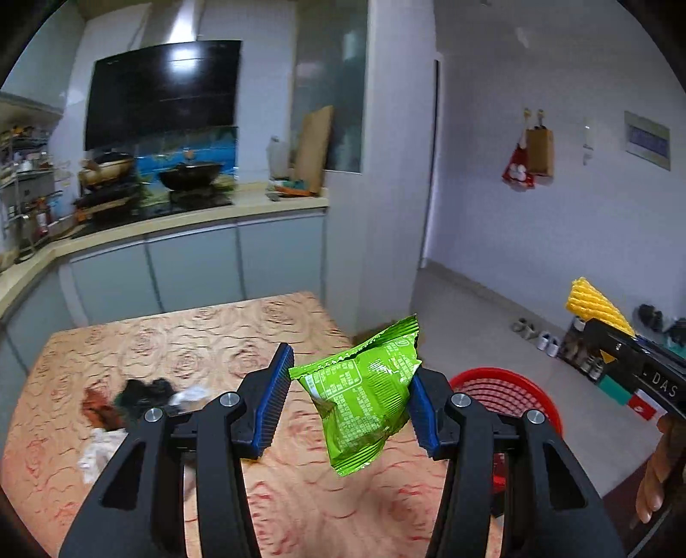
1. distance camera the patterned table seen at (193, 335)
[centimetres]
About 39.7 cm from the camera.
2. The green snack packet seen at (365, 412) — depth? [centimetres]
Maybe 9.5 cm.
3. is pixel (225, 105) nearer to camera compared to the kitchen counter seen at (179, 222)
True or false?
False.
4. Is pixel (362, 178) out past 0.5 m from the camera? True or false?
True.
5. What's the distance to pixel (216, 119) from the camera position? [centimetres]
104.1 cm from the camera.
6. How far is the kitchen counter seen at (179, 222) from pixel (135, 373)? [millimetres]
That's roughly 677 mm.
